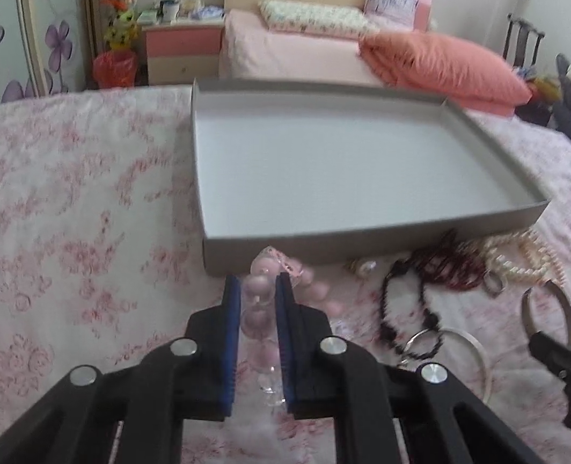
1. What's the camera depth reading for point (532, 108)? Use inches.
69.8
2. From the camera's point of view, which is nearer: point (468, 67) or point (144, 94)?
point (144, 94)
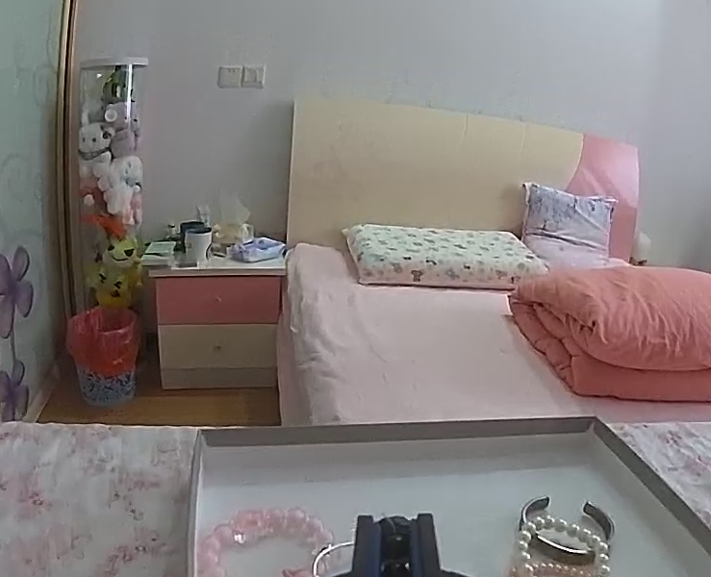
3. What's the camera depth reading for point (521, 338)? Use inches.
62.1
4. From the camera's point of view, which is nearer: point (324, 568) or point (305, 328)?
point (324, 568)
